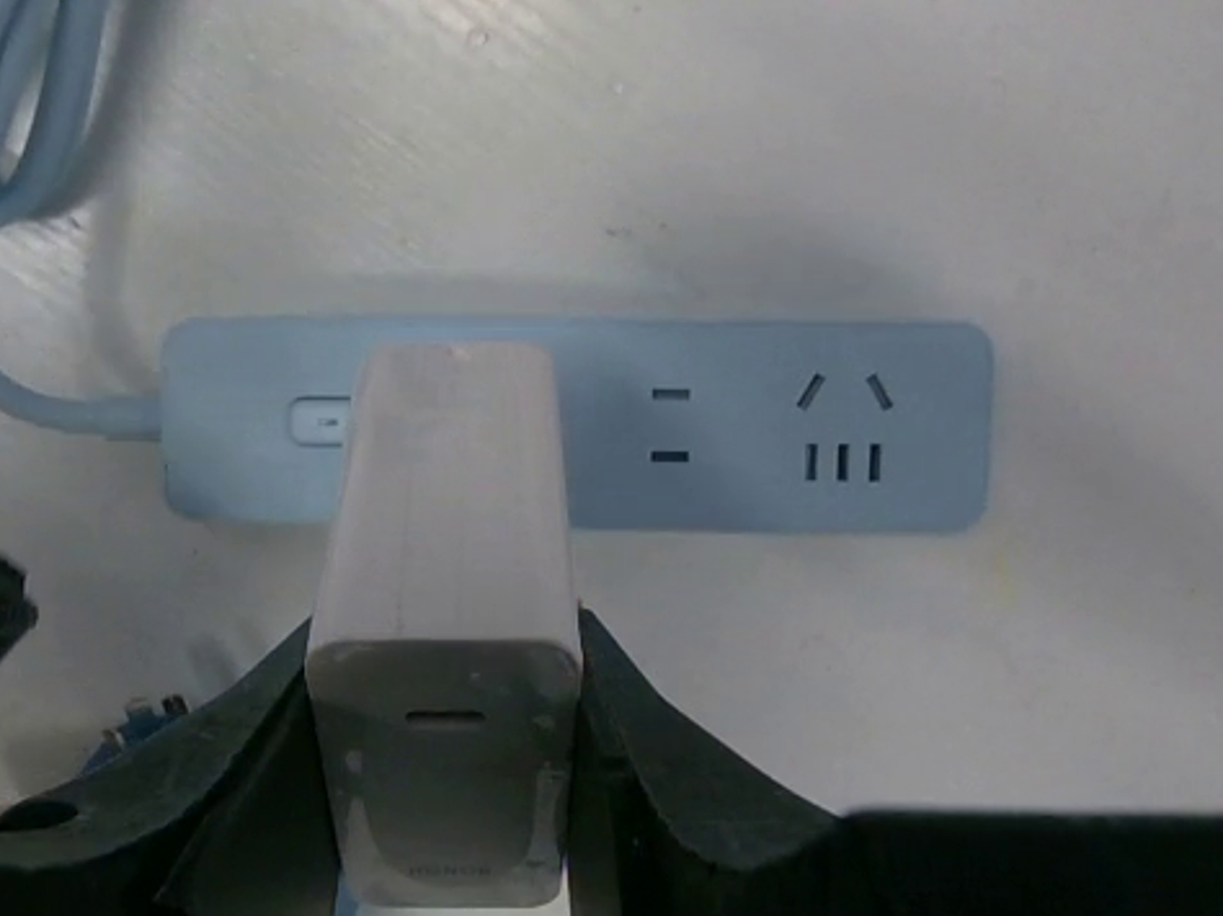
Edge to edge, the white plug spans 3 centimeters.
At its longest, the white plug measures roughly 7 centimeters.
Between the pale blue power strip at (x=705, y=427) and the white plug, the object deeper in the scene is the pale blue power strip.
